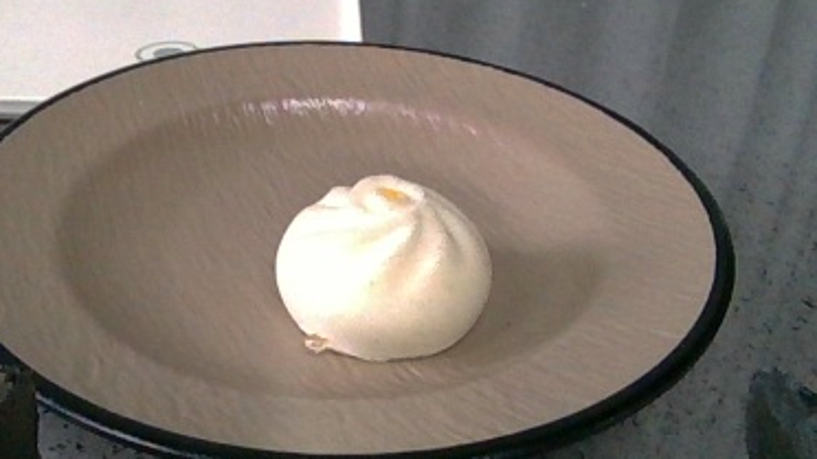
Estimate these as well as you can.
tool tip to the plate at pixel (113, 231) = 19.3 cm
